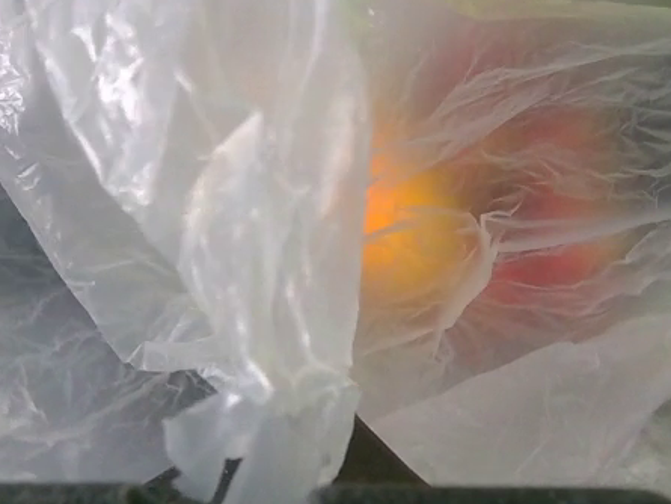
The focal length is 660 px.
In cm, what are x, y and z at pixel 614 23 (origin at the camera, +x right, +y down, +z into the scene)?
(11.5, -9.4, 27.4)

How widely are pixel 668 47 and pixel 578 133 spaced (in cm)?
4.9

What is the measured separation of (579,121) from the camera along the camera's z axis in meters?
0.28

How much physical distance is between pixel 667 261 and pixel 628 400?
0.07 metres

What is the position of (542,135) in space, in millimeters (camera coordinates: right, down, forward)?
(87, -49, 279)

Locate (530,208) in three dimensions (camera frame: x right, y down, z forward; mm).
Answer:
(83, -18, 279)

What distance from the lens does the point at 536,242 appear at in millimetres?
278

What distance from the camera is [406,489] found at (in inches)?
1.30

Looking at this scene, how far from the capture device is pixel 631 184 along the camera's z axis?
0.907 ft

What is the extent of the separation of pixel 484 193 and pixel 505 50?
0.06m

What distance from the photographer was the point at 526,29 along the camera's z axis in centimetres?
27.2

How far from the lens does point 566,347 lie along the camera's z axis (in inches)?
11.11

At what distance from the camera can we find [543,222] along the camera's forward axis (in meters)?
0.28

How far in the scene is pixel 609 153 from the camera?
0.28 m

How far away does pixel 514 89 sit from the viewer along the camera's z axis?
0.28 meters
